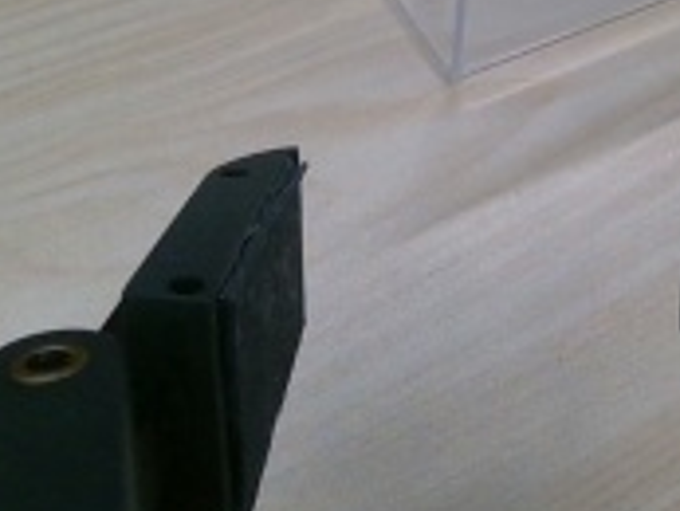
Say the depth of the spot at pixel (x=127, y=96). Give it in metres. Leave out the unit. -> 0.189
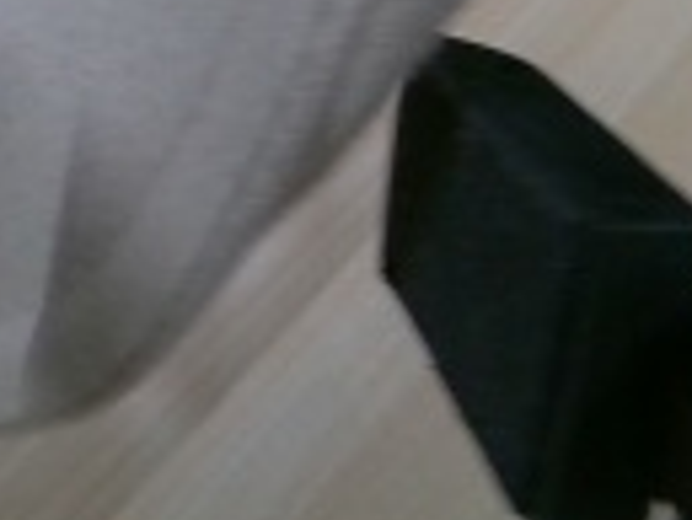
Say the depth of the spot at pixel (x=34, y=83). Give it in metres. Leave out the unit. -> 0.130
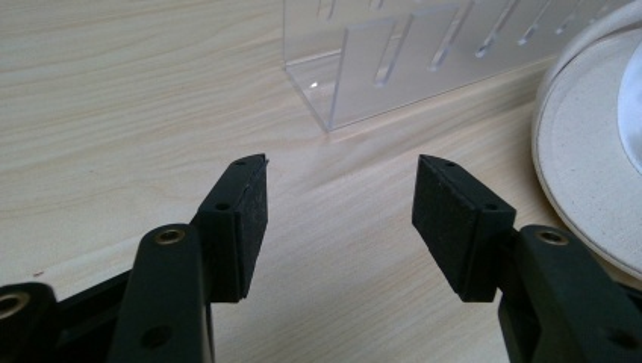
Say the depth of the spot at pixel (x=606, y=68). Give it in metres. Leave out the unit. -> 0.191
